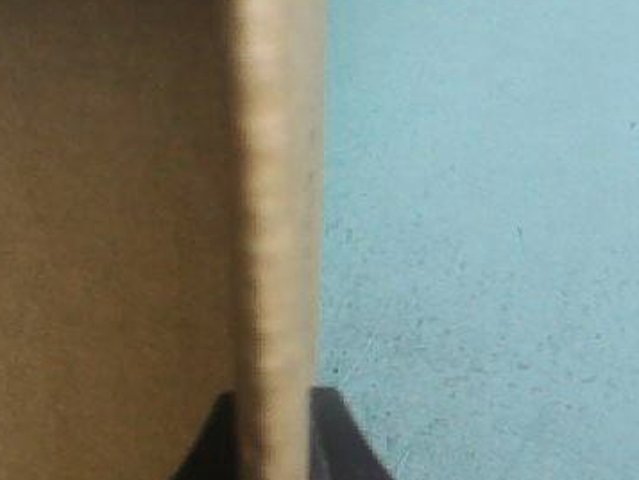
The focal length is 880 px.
> From where this photo was taken, how far away is the spot at pixel (480, 441)?
15.9 in
> Depth estimate for the spot at pixel (618, 274), please.
17.3 in
> In this image, is the spot at pixel (408, 373) over 9 in away from the camera? Write 1 for yes and 0 for no.
1
